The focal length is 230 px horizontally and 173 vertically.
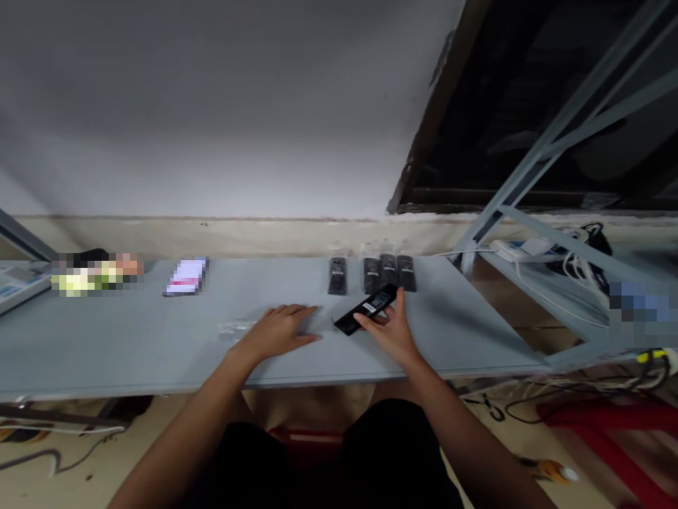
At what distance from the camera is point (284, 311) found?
431 millimetres

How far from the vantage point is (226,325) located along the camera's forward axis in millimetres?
436

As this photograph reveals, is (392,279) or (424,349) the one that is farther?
(392,279)

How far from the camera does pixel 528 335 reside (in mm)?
1616

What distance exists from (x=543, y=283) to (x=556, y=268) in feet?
0.364

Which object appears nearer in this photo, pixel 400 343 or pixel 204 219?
pixel 400 343

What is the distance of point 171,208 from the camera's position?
0.587 metres

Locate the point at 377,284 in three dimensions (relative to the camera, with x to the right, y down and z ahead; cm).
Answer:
(9.2, 10.0, 57.5)

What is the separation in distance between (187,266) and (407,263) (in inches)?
23.58

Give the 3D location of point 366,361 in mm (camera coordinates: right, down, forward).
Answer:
(49, 262, 428)

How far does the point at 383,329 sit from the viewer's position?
41.4 centimetres

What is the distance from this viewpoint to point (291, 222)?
634mm

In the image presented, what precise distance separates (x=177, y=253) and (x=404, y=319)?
643 mm

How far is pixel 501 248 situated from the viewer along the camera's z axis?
68.1cm

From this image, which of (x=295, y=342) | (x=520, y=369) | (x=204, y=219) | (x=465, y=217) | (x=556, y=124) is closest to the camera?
(x=295, y=342)

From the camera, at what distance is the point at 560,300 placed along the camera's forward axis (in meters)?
0.539

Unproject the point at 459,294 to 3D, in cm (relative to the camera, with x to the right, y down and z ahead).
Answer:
(28.9, 12.9, 58.7)

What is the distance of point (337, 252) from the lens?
2.206 feet

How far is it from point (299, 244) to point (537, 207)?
72.2 cm

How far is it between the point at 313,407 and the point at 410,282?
0.831 metres

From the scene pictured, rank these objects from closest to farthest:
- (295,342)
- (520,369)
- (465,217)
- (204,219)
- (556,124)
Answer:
(295,342) < (556,124) < (520,369) < (204,219) < (465,217)

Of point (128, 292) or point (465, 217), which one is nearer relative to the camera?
point (128, 292)

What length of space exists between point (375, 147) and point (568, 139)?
340 millimetres
